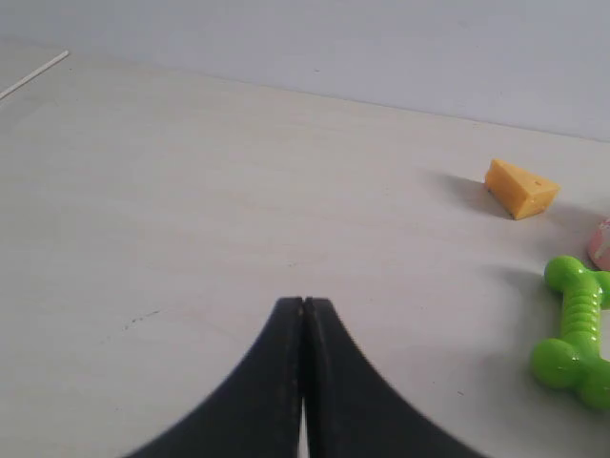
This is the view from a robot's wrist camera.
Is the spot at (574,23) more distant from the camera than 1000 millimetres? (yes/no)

No.

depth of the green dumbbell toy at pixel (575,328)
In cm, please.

32.2 centimetres.

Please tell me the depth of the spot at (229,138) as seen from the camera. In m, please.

0.537 metres.

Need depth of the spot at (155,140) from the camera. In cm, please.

51.6 centimetres.

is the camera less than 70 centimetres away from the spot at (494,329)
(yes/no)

Yes.

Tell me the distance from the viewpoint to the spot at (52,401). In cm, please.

27.0 centimetres.

